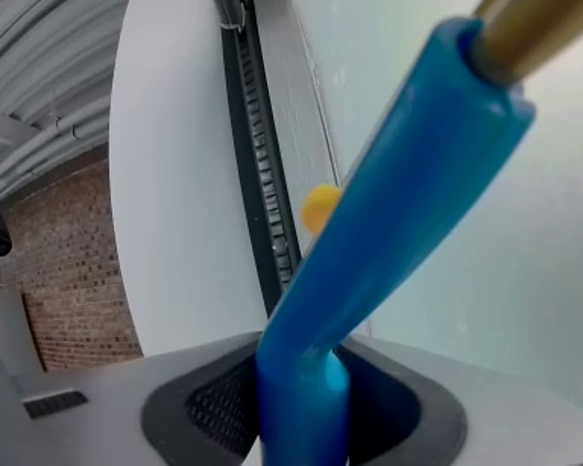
| proximity winner the blue handle at (310, 404) vs the spot at (195, 154) | blue handle at (310, 404) |
| the spot at (152, 236) distance to camera (metres) | 0.329 |
| measured distance the spot at (322, 91) to the blue handle at (310, 404) (metres) | 0.268 |
| estimated depth of the spot at (122, 284) (metres) | 1.481 |
| the spot at (301, 369) range from camera (metres) | 0.075 |
